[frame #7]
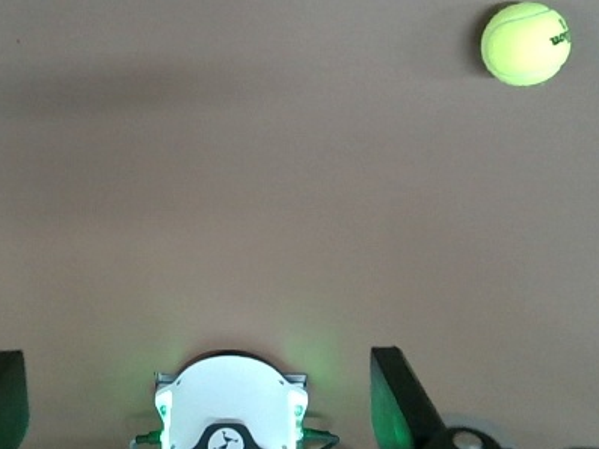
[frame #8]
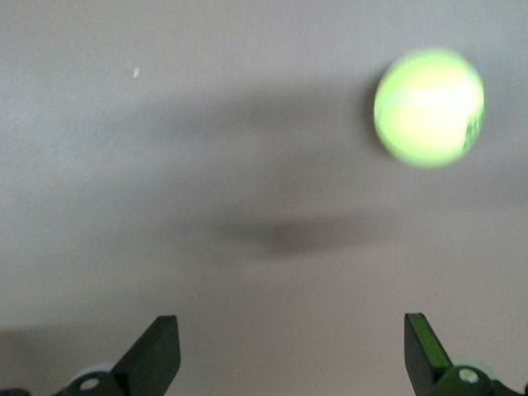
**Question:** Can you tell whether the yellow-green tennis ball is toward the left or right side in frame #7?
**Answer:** right

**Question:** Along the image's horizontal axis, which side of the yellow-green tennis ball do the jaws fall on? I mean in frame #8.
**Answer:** left

